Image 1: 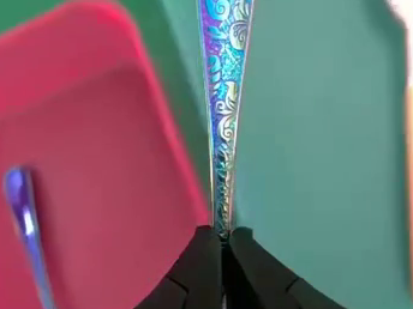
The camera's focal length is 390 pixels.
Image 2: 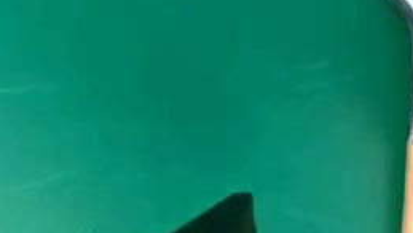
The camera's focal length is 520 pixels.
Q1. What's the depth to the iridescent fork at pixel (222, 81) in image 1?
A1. 10.2cm

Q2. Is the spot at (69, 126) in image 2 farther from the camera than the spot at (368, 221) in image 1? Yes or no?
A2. no

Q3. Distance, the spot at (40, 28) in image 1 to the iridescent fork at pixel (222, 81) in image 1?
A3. 9.5cm

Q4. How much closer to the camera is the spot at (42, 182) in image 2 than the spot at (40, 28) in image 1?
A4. 2.6cm

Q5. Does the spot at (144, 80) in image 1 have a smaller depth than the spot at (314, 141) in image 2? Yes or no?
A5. no

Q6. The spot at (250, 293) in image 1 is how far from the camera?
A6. 7.2cm

